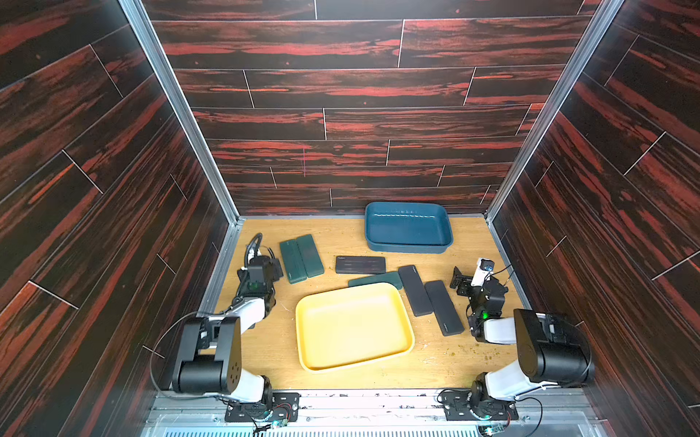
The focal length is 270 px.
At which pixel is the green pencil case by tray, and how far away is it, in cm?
(393, 277), 102.9 cm
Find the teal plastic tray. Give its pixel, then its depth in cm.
(413, 228), 116.6 cm
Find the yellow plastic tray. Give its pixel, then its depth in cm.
(350, 327), 88.7 cm
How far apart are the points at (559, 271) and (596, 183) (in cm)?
28.1
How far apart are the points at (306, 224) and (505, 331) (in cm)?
86.0
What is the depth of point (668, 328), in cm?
56.3
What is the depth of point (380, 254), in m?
1.099
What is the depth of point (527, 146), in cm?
96.4
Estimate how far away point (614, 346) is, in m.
0.678
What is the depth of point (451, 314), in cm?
90.8
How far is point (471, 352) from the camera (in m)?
0.853
